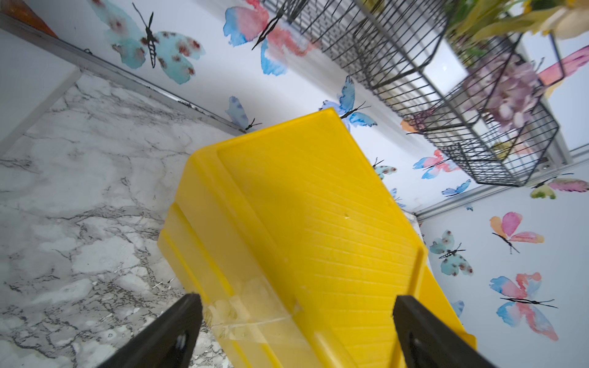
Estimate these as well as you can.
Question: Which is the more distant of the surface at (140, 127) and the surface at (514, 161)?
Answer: the surface at (514, 161)

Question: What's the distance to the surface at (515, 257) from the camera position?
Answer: 23.4 inches

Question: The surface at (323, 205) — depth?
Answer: 6.7 inches

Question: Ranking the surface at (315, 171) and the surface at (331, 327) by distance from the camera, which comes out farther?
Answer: the surface at (315, 171)

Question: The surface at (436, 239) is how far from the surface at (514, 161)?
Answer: 12.8 inches

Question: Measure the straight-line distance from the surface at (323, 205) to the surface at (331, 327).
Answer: 3.2 inches

